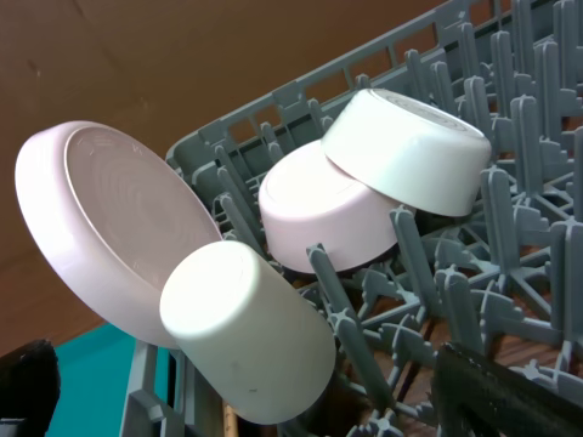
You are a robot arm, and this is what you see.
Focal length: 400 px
Query: For the fingers to point straight at the grey dish rack at pixel <510, 72>, how much horizontal and vertical travel is needed?
Result: 23.3 cm to the right and 4.4 cm up, then it's aligned.
Query: For the white cup at pixel <252, 333>, what's the left/right correction for the gripper?
Result: 0.3 cm to the right, roughly.
Query: how far is the white cup at pixel <252, 333> in front of gripper along the direction its pointing
Result: I'd say 6.9 cm.
Query: Quick check: fingertips to the grey dish rack at pixel <510, 72>, along the approach axis, how far?
Result: About 29.6 cm, forward only.
